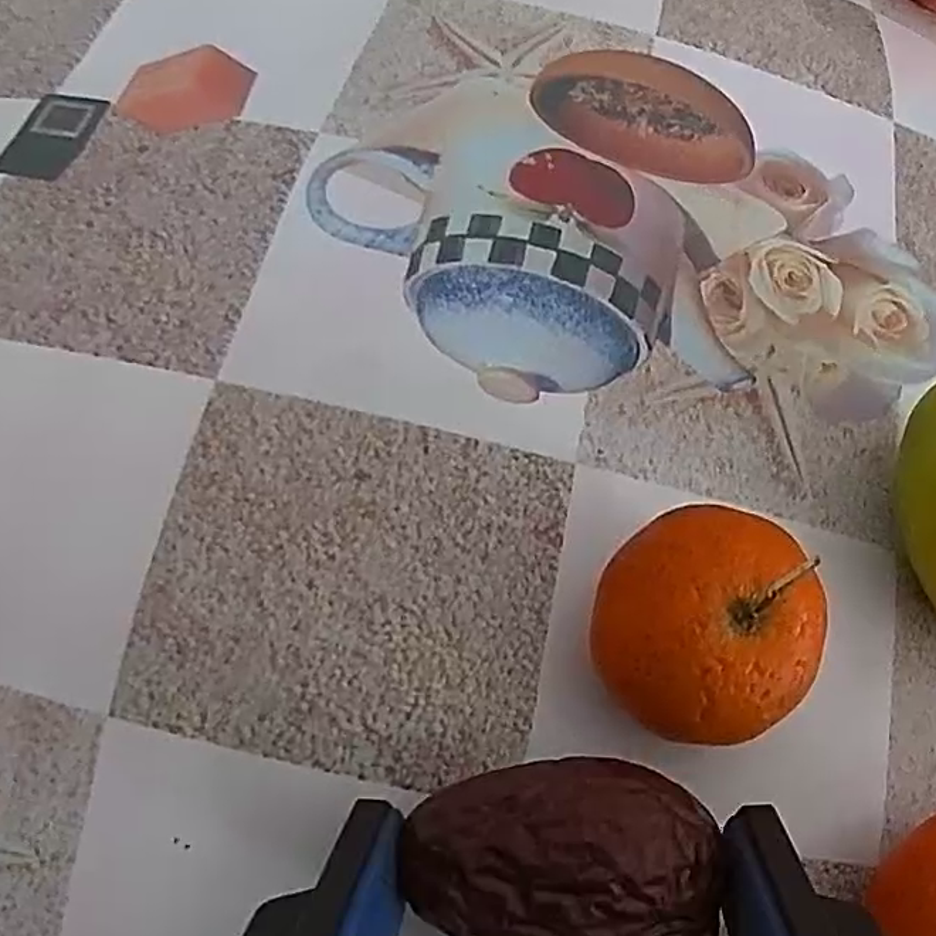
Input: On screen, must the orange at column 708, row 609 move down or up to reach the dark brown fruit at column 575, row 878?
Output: down
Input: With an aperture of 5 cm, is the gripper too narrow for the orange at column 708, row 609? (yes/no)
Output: no
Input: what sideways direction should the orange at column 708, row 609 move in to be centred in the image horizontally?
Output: left
